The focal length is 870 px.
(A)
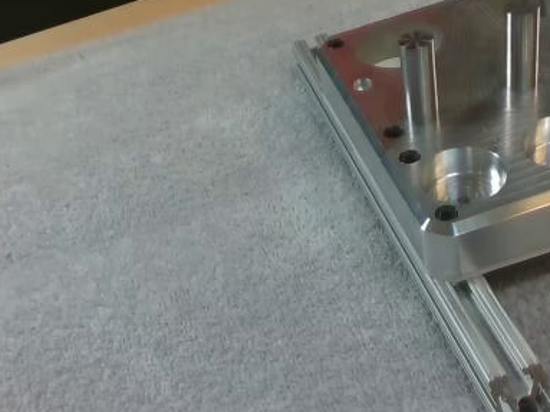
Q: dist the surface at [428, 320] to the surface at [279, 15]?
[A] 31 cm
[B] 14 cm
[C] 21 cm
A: [A] 31 cm
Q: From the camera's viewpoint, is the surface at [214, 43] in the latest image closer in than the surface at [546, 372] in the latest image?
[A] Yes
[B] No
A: [B] No
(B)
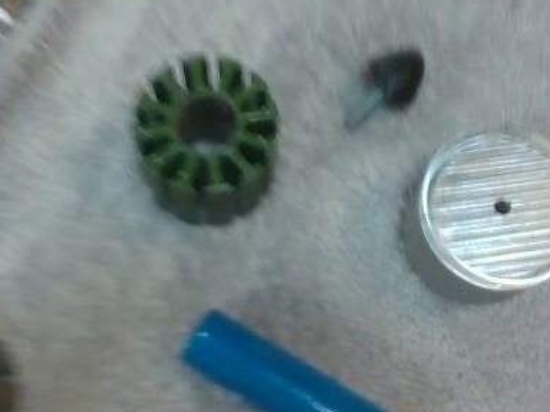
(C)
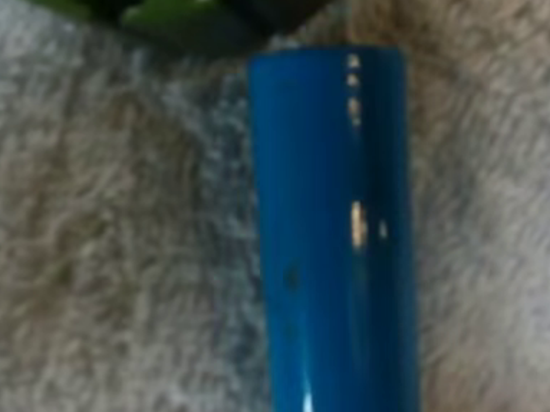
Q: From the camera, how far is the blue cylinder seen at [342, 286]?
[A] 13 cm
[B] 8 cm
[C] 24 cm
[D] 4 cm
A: [B] 8 cm
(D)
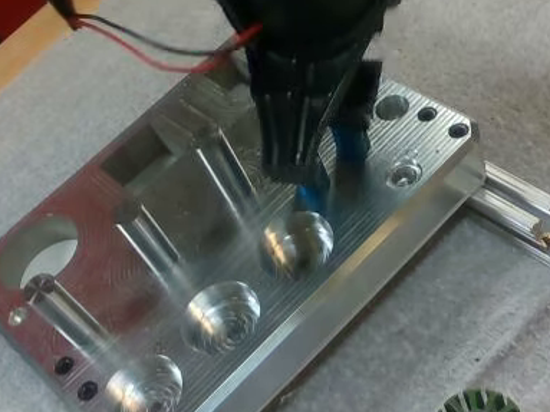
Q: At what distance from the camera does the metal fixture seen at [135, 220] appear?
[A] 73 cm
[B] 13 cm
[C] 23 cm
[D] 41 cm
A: [D] 41 cm
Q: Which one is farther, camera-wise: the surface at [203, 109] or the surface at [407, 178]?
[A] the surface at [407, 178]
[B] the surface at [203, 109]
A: [B] the surface at [203, 109]
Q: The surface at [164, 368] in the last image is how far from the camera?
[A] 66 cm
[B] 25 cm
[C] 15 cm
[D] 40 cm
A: [D] 40 cm
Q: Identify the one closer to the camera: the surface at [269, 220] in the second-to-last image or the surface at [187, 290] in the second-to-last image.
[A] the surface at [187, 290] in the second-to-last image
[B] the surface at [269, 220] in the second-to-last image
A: [B] the surface at [269, 220] in the second-to-last image
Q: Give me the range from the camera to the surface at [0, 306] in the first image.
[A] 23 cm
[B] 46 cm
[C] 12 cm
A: [B] 46 cm
